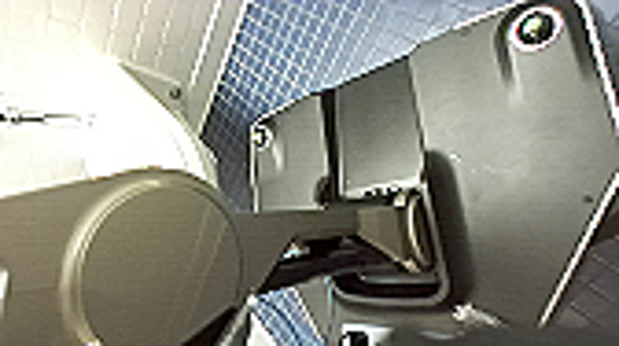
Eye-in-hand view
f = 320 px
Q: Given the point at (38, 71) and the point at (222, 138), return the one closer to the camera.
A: the point at (38, 71)
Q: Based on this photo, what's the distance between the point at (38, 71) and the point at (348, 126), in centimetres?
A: 90 centimeters
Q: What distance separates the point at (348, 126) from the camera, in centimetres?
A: 65 centimeters
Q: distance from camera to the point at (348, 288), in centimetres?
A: 58 centimeters
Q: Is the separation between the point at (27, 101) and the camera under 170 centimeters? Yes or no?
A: yes
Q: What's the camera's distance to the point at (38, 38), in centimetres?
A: 86 centimeters
